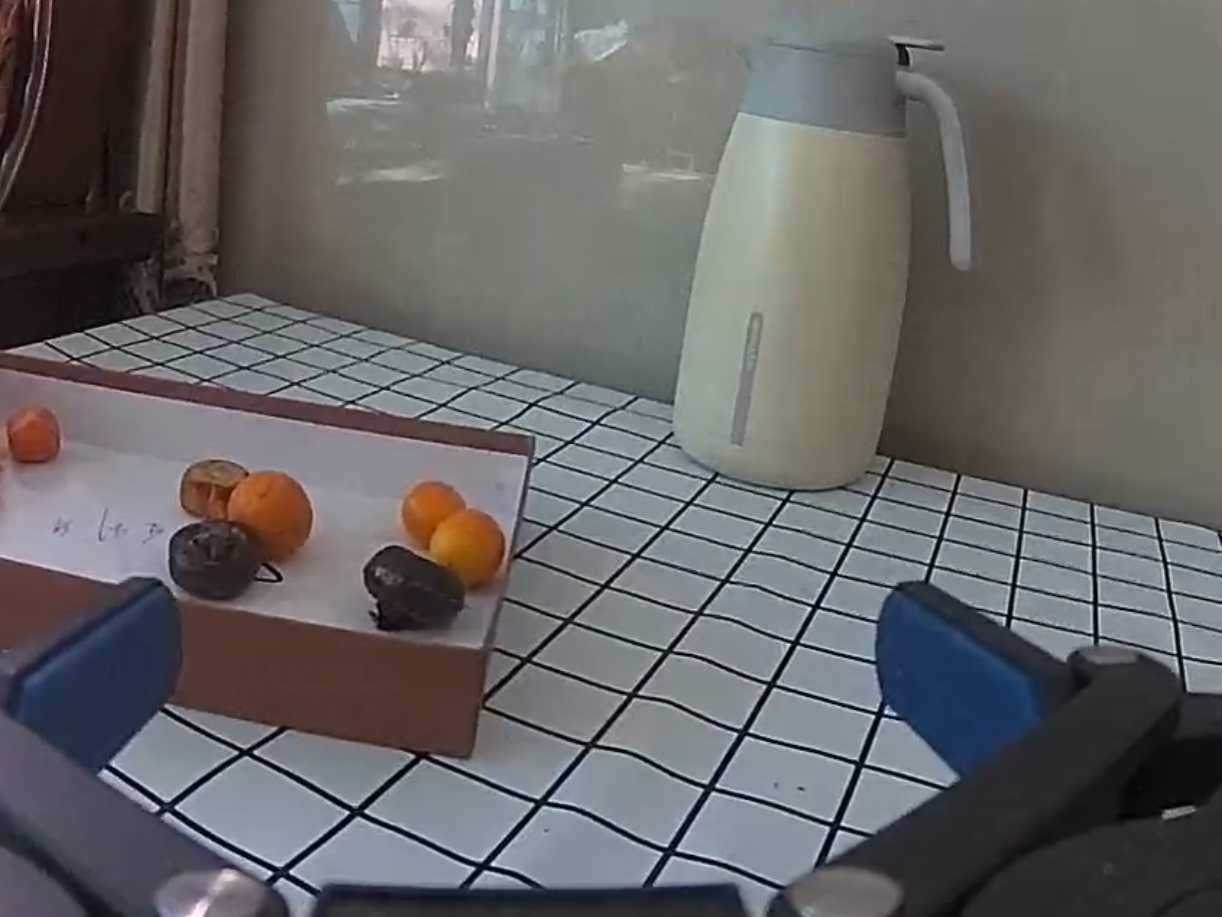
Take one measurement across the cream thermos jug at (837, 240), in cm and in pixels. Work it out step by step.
True size: about 26.5 cm
Edge pixels: (792, 486), (874, 40)
Size in the image = sqrt((874 - 792)^2 + (486 - 40)^2) = 453 px
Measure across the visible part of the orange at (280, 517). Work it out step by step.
True size: about 4.0 cm
Edge pixels: (241, 481), (306, 541)
Size in the image = sqrt((306 - 241)^2 + (541 - 481)^2) = 88 px
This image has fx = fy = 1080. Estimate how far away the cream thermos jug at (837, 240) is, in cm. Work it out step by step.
Distance = focal length * true size / size in the image = 1080 * 26.5 / 453 = 63.2 cm
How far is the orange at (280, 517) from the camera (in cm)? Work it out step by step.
Distance = focal length * true size / size in the image = 1080 * 4.0 / 88 = 49.1 cm
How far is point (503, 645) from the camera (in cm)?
44.0
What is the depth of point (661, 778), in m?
0.358
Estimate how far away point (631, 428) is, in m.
0.714
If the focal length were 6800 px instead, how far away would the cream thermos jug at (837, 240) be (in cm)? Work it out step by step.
Distance = focal length * true size / size in the image = 6800 * 26.5 / 453 = 397.8 cm
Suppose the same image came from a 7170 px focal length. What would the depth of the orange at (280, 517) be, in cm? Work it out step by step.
Distance = focal length * true size / size in the image = 7170 * 4.0 / 88 = 325.9 cm
